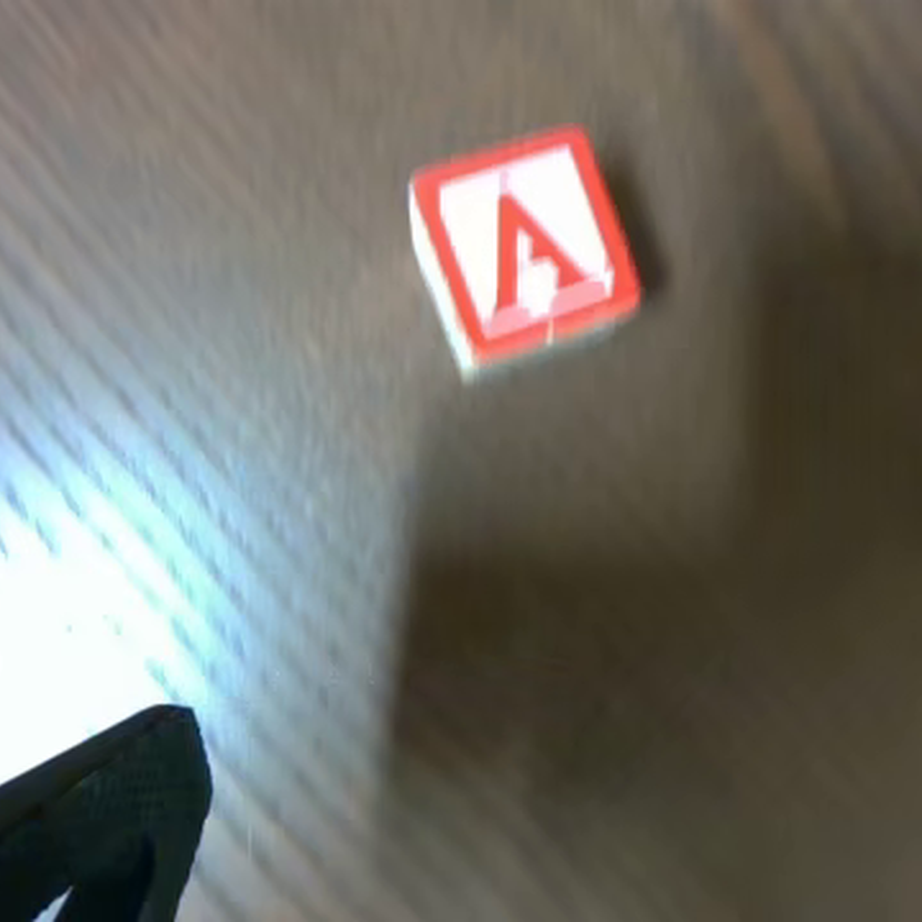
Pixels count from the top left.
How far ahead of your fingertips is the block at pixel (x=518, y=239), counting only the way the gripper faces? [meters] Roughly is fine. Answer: 0.06
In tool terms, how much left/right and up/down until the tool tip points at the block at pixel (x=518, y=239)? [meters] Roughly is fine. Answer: left 0.01, up 0.05
